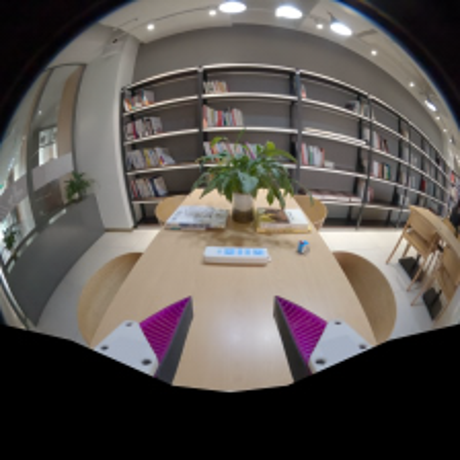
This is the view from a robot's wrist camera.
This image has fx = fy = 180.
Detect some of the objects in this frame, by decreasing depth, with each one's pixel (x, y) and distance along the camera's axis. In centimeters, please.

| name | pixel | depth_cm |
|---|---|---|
| stacked book | [148, 187] | 216.1 |
| stacked book | [155, 157] | 196.1 |
| stacked book | [311, 155] | 187.2 |
| stacked book | [146, 126] | 175.1 |
| stacked book | [233, 118] | 172.8 |
| stacked book | [132, 101] | 159.3 |
| stacked book | [214, 87] | 154.4 |
| wooden chair | [313, 208] | 110.8 |
| wooden chair | [165, 208] | 106.6 |
| green potted plant | [237, 177] | 57.8 |
| white power strip | [226, 255] | 53.0 |
| wooden chair | [97, 294] | 46.2 |
| wooden table | [235, 339] | 32.0 |

